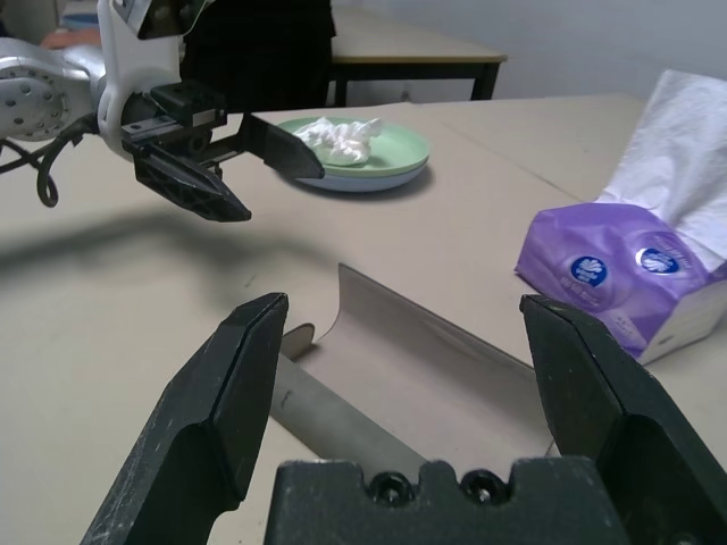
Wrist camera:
more remote of the point at <634, 47> and the point at <429, 110>	The point at <634, 47>
range to the point at <173, 246>	37 cm
far object the point at <603, 144> vs the point at <501, 24>	The point at <501, 24>
